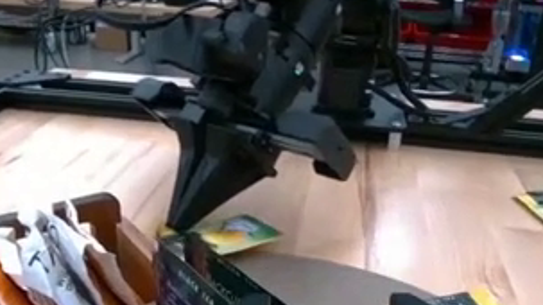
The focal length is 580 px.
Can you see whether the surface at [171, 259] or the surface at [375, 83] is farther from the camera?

The surface at [375, 83]

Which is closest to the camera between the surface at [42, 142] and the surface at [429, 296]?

The surface at [429, 296]

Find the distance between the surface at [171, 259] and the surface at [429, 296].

About 0.190 m

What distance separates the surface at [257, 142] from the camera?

About 0.388 m

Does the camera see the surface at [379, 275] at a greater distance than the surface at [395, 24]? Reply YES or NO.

NO

